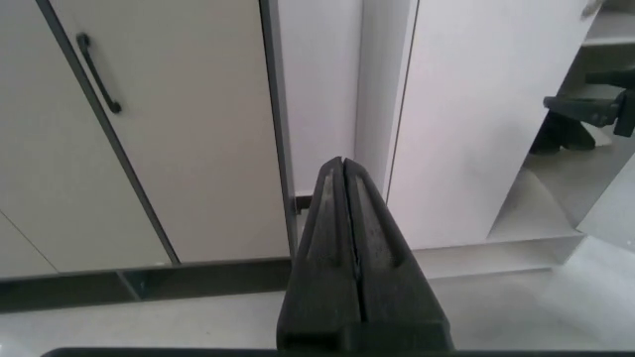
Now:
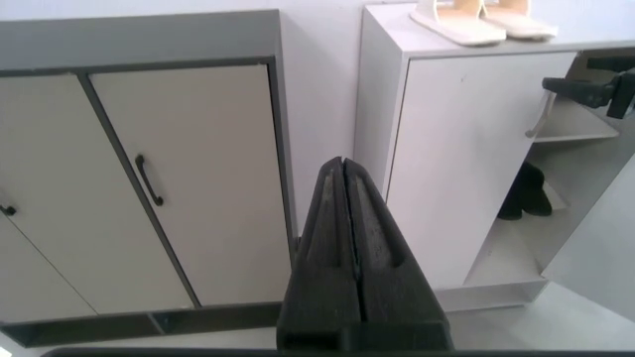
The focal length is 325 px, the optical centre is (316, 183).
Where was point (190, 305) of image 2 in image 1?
[167, 262]
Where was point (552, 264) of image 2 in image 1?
[590, 214]
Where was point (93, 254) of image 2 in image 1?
[45, 188]
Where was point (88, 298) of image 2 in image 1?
[45, 251]
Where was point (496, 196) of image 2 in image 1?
[533, 112]
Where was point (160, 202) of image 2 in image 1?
[117, 109]
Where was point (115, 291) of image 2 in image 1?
[76, 240]
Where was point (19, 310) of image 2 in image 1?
out of view
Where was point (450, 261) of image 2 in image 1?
[473, 205]
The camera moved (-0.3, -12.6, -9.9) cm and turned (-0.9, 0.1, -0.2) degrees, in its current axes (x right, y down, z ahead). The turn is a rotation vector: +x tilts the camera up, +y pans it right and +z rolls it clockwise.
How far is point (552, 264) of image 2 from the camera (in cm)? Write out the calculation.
Same point in image 1: (590, 214)
Lens distortion: small
With the camera's turn undone = (590, 214) rotated by (0.9, -0.1, 0.2) degrees = (589, 210)
Disparity in y = 210 - 264 = -54 px
Pixels from centre = 210 - 183 = 27 px
Depth = (focal length * move down - pixels from centre * move ahead) / disparity = (325 * (-12.6) - 27 * (-9.9)) / (-54) = (-4095 - (-267.3)) / (-54) = -3827.7 / (-54) = 70.9 cm
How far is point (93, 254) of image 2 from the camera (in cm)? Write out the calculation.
Same point in image 1: (45, 188)
Lens distortion: small
With the camera's turn undone = (45, 188) rotated by (0.9, -0.1, 0.2) degrees = (44, 182)
Disparity in y = 182 - 254 = -72 px
Pixels from centre = 182 - 183 = -1 px
Depth = (focal length * move down - pixels from centre * move ahead) / disparity = (325 * (-12.6) - (-1) * (-9.9)) / (-72) = (-4095 - 9.9) / (-72) = -4104.9 / (-72) = 57.0 cm
